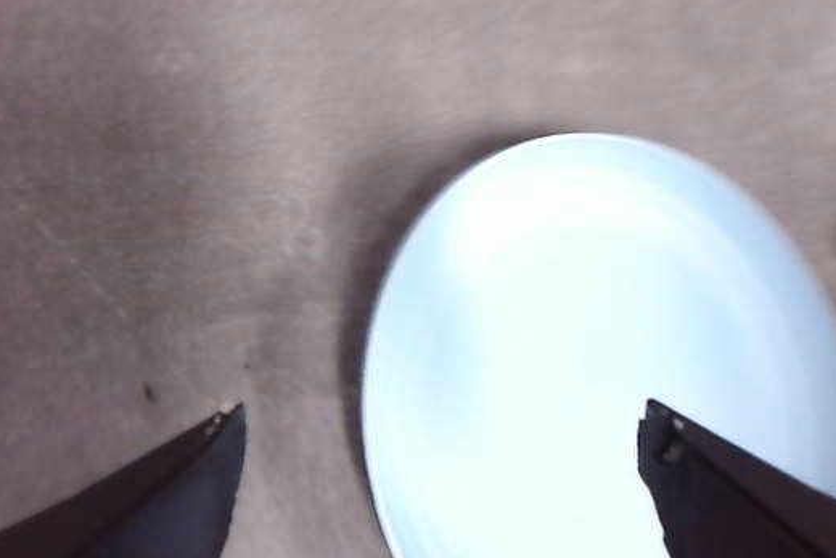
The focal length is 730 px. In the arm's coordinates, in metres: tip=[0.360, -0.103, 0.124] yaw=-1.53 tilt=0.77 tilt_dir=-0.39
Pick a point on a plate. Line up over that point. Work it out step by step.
Plate: pixel (608, 377)
Going straight down, the gripper lands at: (316, 470)
Error right in the image ≈ 0.106 m
Error up in the image ≈ 0.035 m
Image right, in the arm's axes = (cos(yaw), sin(yaw)) = (cos(-1.53), sin(-1.53)) = (0.041, -0.999)
Image up, in the arm's axes = (-sin(yaw), cos(yaw)) = (0.999, 0.041)
Move = error right × image right + error up × image up = 0.106 × (0.041, -0.999) + 0.035 × (0.999, 0.041) = (0.039, -0.104) m
New position = tip + move = (0.360, -0.103) + (0.039, -0.104) = (0.399, -0.207) m
Length of the move = √(0.039² + (-0.104)²) = 0.111 m
Already lined up (within 0.02 m)? 0.111 ≥ 0.02, so no
